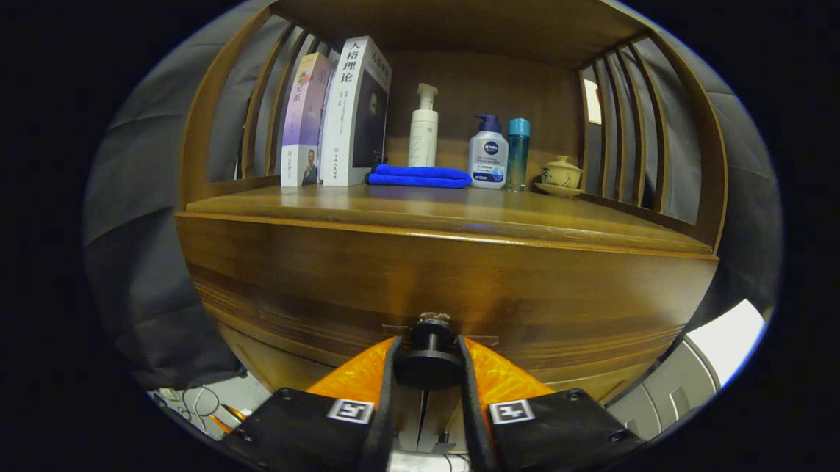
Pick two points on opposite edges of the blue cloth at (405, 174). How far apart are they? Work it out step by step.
Actual size ~ 13.1 cm
Edge pixels: (370, 173), (470, 178)
Size in the image = sqrt((470 - 370)**2 + (178 - 173)**2) = 100 px
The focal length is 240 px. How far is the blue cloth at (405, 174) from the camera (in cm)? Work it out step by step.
Depth = focal length * actual size / size in the image = 240 * 13.1 / 100 = 31.4 cm
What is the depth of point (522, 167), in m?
0.350
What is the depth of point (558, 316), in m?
0.133
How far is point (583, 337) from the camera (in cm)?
13.8
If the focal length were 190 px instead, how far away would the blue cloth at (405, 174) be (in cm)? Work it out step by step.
Depth = focal length * actual size / size in the image = 190 * 13.1 / 100 = 24.9 cm
